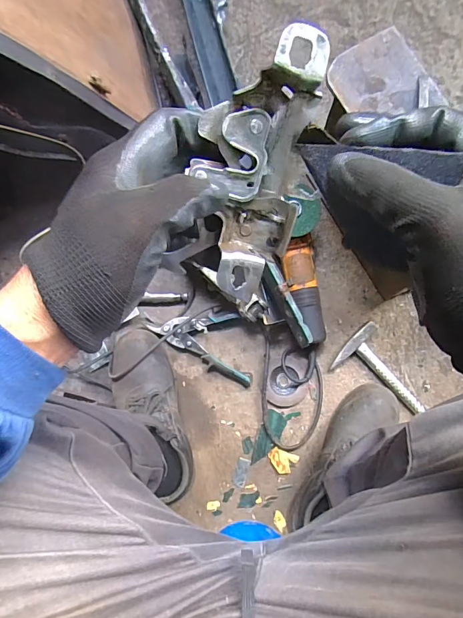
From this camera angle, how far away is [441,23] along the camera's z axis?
2.559 ft

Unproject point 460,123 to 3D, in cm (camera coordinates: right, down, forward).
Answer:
(11.8, -9.6, 19.3)

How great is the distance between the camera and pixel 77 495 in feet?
1.040

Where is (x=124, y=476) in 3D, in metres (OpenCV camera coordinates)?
(-0.109, 0.171, 0.381)

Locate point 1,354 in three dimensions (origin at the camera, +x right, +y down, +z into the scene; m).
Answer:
(-0.117, 0.023, 0.191)

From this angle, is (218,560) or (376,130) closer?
(376,130)

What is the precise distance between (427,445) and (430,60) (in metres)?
0.793

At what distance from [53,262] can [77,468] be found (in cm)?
22.6

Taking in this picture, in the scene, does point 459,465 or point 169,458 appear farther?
point 169,458

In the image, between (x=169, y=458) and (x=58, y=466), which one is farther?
(x=169, y=458)

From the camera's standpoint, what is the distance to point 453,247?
0.170 m

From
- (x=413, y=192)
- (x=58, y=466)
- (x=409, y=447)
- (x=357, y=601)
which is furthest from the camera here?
(x=409, y=447)

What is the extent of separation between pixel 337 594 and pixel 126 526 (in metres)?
0.182

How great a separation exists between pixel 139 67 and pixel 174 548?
2.673ft

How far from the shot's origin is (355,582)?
0.977 feet

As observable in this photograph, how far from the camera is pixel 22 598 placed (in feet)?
0.867

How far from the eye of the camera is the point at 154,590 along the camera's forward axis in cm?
31.6

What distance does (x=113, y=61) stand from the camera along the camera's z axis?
662mm

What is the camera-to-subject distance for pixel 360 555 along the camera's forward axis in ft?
1.036

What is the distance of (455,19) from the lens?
776 millimetres

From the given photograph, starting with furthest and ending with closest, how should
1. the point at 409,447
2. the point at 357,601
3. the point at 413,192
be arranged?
the point at 409,447 → the point at 357,601 → the point at 413,192

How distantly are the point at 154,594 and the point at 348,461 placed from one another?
0.317m

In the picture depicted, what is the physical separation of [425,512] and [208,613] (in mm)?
191
